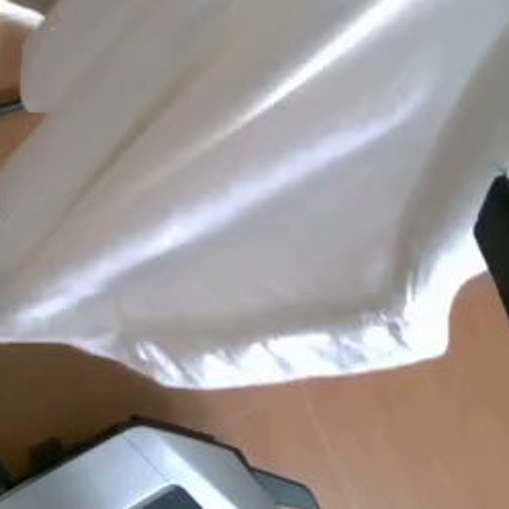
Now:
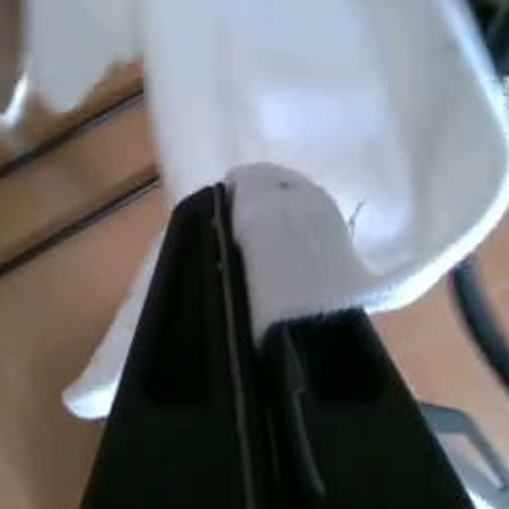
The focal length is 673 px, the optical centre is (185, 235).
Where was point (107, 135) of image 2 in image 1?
out of view
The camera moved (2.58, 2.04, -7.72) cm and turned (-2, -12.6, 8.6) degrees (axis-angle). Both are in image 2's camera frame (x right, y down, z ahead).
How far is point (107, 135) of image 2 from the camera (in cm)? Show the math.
Same point in image 1: out of view, so can't triangulate
Estimated depth ≈ 129.0 cm
